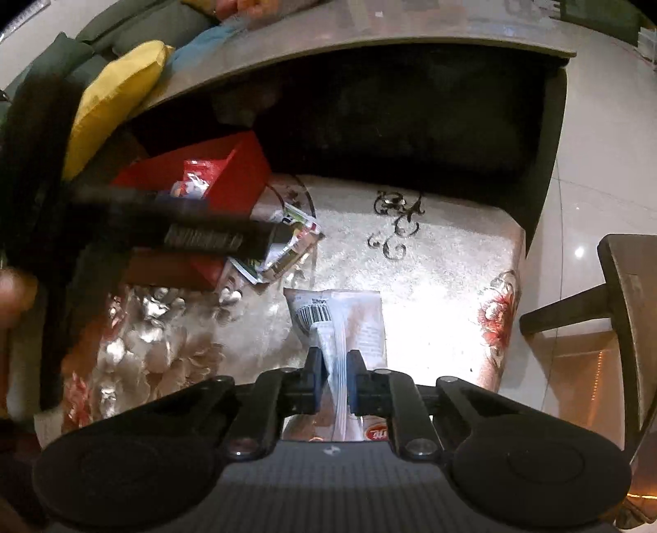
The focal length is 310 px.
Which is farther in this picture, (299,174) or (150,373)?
(299,174)

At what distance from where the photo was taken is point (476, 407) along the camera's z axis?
0.073 meters

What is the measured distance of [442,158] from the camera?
0.817 feet

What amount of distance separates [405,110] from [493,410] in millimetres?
235

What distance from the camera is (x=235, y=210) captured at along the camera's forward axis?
0.320m

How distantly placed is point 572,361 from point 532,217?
0.287m

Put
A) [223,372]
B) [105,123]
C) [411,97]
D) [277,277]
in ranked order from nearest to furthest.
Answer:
[411,97]
[223,372]
[277,277]
[105,123]

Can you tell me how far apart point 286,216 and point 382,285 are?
0.145m

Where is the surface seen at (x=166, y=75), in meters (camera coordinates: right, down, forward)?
(-0.322, -0.410, 0.426)

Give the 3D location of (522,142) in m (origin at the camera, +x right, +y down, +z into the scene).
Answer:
(0.157, -0.117, 0.195)

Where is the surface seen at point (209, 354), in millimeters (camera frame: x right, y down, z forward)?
(-110, 63, 255)

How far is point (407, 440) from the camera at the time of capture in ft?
0.191

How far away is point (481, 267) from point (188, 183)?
0.328m

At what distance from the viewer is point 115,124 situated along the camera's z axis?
0.331 meters

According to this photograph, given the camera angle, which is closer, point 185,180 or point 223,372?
point 223,372

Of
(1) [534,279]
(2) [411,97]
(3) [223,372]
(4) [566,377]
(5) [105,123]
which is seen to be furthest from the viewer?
(1) [534,279]

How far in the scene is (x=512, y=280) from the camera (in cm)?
21.2

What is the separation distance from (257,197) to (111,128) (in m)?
0.285

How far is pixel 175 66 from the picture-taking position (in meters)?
0.455

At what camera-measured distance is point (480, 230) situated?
0.797ft

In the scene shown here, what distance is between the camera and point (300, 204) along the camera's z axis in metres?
0.331

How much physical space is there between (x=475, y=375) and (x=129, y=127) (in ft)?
1.983

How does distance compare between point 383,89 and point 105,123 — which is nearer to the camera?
point 383,89
